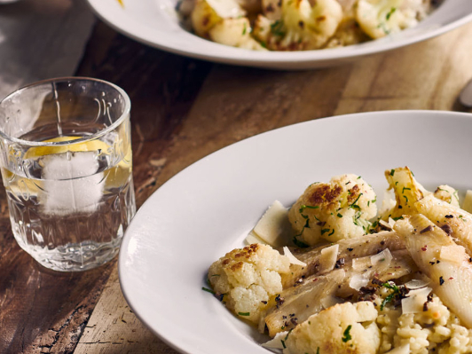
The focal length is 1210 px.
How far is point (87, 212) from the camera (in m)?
0.668
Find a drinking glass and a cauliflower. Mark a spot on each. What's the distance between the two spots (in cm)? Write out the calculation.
Drinking glass: at (66, 169), depth ≈ 66.0 cm
Cauliflower: at (336, 335), depth ≈ 55.8 cm
Offset in the image plane ≈ 16.7 cm
Depth offset = 66.0 - 55.8 = 10.2 cm
Total distance = √(offset in the image plane² + depth offset²) = √(16.7² + 10.2²) = 19.6 cm
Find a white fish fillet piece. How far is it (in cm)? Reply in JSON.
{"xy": [463, 282], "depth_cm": 58.3}
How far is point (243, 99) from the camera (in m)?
0.869
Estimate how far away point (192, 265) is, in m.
0.628
